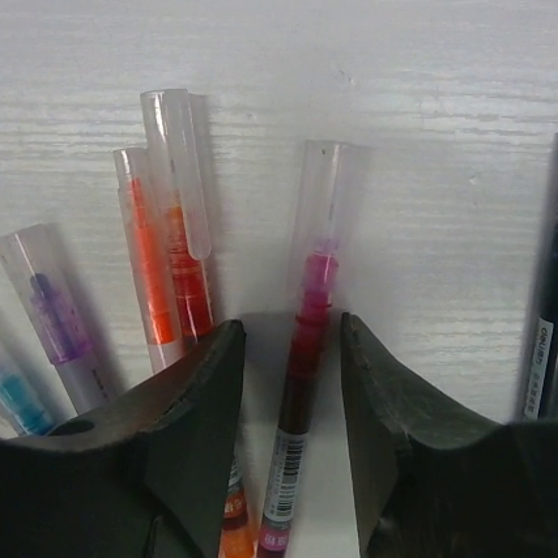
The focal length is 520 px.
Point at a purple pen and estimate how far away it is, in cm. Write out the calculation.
Location: (33, 265)
Edge pixels: (35, 328), (76, 308)
Apparent size = sqrt((76 - 35)^2 + (328 - 308)^2) = 46 px
Physical size ≈ 1.3 cm
Depth = focal length * physical size / apparent size = 520 * 1.3 / 46 = 14.7 cm
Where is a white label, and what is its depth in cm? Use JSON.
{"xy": [288, 452], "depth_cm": 15.1}
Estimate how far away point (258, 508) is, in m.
0.162
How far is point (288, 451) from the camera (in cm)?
15.1
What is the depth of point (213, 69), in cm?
13.5
